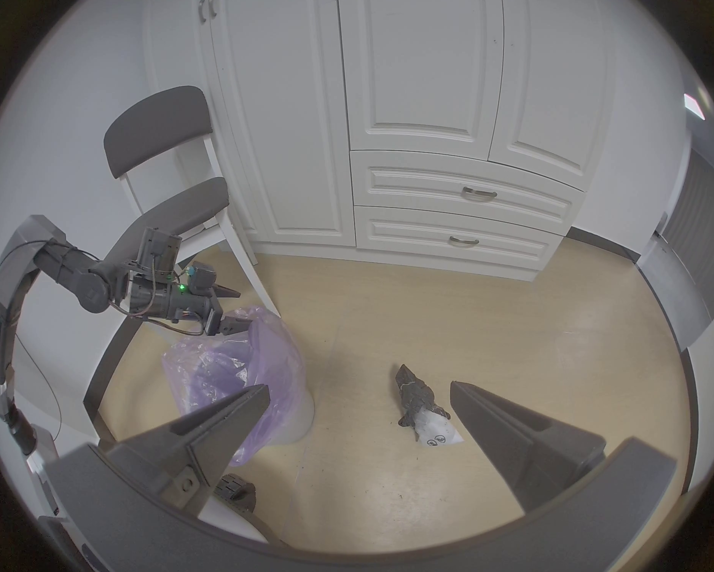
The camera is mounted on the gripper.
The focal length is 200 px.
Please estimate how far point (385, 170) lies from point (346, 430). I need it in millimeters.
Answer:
720
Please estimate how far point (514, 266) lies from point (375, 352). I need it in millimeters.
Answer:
657
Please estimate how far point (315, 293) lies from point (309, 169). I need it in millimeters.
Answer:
439
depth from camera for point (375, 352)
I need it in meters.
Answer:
0.567
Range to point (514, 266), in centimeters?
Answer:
66.6
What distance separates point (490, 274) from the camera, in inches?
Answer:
29.0
